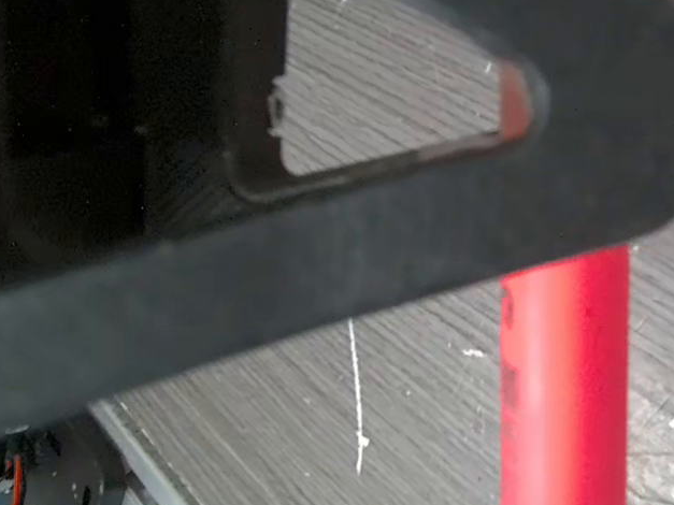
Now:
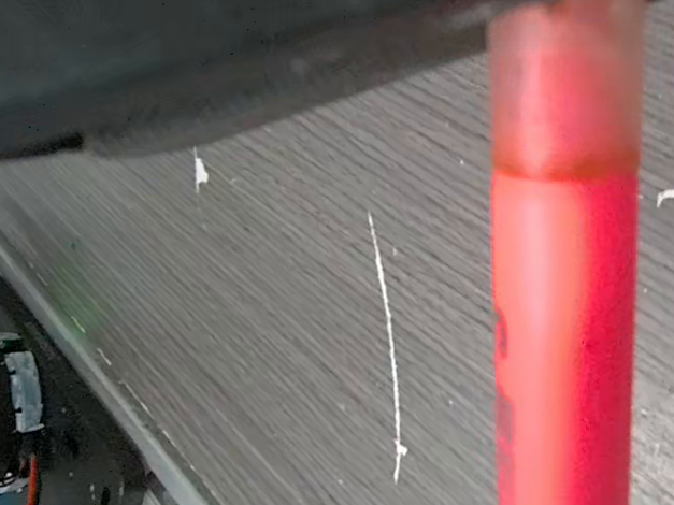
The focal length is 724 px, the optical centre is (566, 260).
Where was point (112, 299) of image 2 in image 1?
hidden
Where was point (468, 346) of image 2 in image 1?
[422, 337]
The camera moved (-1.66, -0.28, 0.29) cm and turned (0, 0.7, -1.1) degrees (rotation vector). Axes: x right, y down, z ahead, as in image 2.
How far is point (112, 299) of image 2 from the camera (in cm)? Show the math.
Same point in image 1: hidden, so can't triangulate
Depth by eye ≈ 31.8 cm
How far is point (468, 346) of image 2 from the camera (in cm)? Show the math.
Same point in image 1: (422, 337)
Lens distortion: small
Corrected for the turn = (422, 337) rotated by (0, -0.7, 1.1) degrees = (411, 334)
Shift in x = 411 - 468 = -57 px
Pixels from centre = 411 - 566 = -155 px
Depth = (focal length * move right - pixels from centre * move ahead) / shift = (724 * (-1.66) - (-155) * 0.29) / (-57) = (-1201.84 - (-44.95)) / (-57) = -1156.89 / (-57) = 20.3 cm
